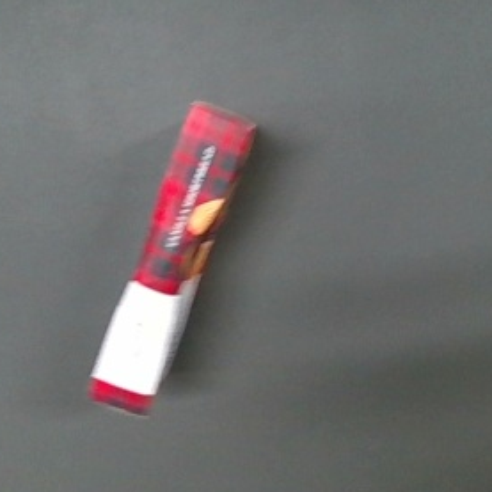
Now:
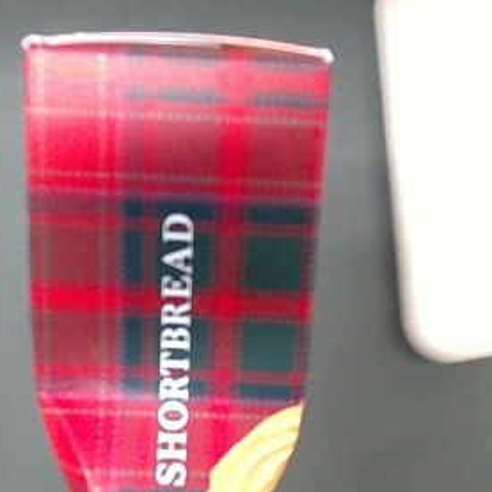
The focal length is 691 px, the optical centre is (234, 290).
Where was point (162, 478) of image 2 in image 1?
moved
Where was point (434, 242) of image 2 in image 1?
out of view
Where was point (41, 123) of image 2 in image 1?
moved
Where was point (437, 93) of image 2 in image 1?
out of view
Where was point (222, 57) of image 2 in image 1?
moved
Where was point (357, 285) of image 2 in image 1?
out of view
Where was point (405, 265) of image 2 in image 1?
out of view
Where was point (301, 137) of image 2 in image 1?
moved
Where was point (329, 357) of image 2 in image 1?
out of view
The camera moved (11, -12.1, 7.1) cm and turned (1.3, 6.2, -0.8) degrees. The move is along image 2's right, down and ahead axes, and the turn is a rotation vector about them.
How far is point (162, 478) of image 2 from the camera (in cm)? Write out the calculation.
Match in image 1: it moved, so can't triangulate
Depth by eye: about 9.6 cm
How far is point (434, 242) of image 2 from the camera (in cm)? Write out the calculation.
Match in image 1: out of view, so can't triangulate
Depth by eye: about 46.2 cm
